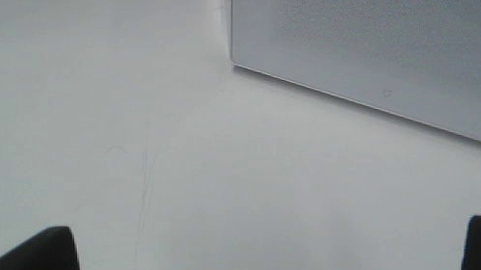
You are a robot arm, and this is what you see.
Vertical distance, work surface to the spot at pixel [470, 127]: 3.1 cm.
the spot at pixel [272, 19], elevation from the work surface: 10.1 cm.
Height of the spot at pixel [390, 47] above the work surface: 10.7 cm.
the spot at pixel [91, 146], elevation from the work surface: 0.0 cm.
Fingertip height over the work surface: 26.2 cm.
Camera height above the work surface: 37.4 cm.
